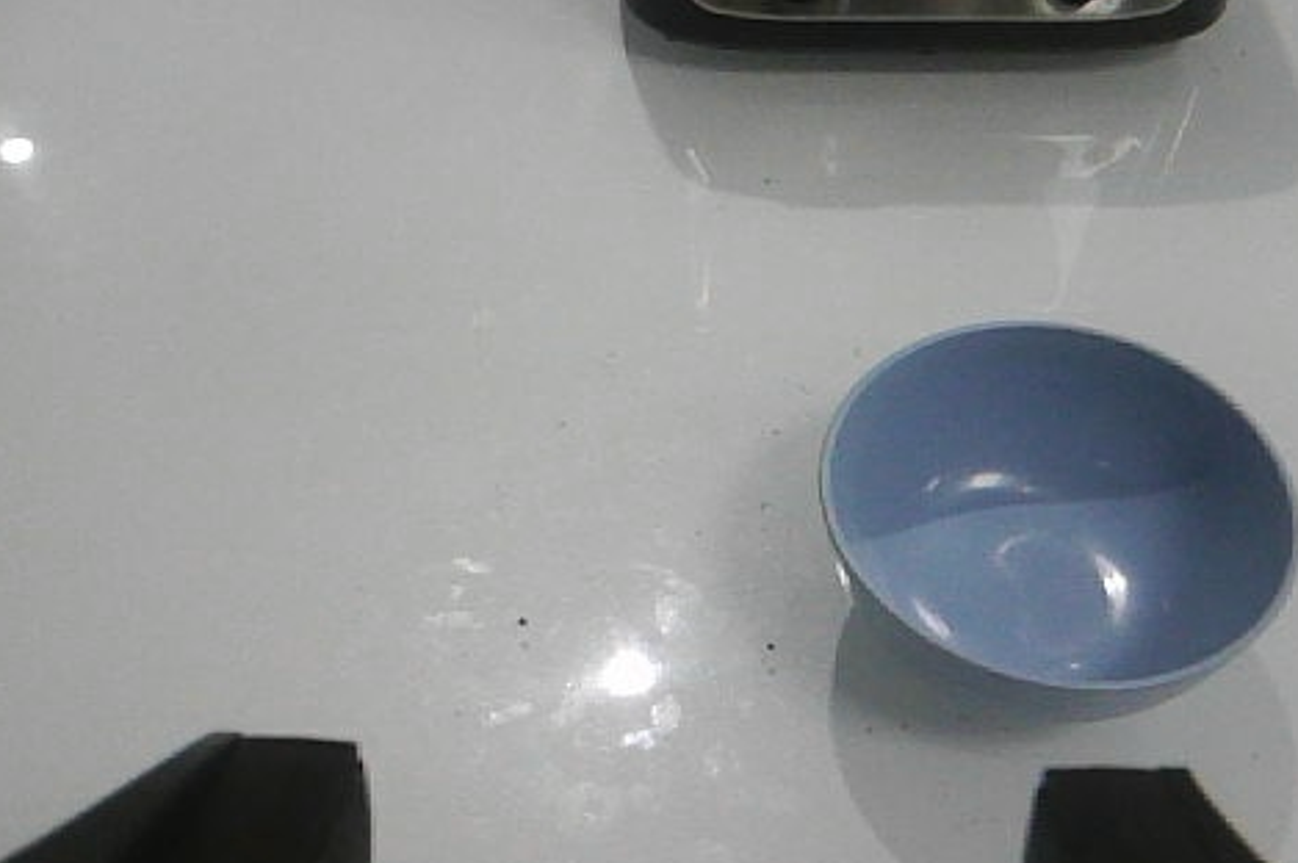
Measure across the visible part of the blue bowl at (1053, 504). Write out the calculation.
Real size ≈ 13.3 cm
Edge pixels: (862, 380), (1249, 638)
Size in pixels = √((1249 - 862)² + (638 - 380)²) = 465 px
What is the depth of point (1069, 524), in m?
0.45
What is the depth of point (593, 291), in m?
0.52
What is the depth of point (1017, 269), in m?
0.53
